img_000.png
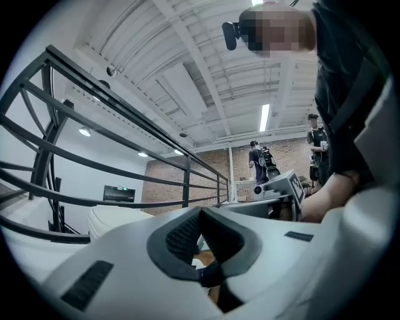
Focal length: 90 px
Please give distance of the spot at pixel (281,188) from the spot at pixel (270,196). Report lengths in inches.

Around 1.2 in.

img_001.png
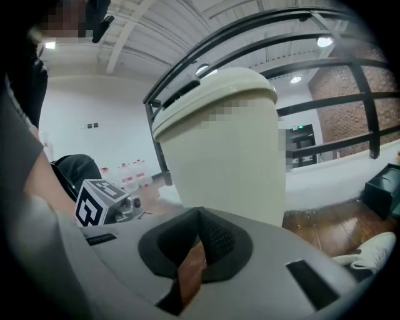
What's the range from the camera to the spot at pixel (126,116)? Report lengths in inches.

Depth: 72.4 in.

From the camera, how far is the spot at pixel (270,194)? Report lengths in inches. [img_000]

The camera is 6.2 in from the spot at pixel (270,194).

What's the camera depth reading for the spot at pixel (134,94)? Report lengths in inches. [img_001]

Estimated at 79.8 in.

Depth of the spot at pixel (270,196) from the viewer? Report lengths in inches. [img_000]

Estimated at 6.1 in.

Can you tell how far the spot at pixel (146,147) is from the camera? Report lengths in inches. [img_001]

Looks like 84.7 in.

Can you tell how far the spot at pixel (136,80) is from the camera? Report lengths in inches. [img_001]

It's 80.6 in away.

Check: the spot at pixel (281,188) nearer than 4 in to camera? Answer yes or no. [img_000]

no

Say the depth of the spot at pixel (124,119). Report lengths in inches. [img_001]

Depth: 71.3 in.

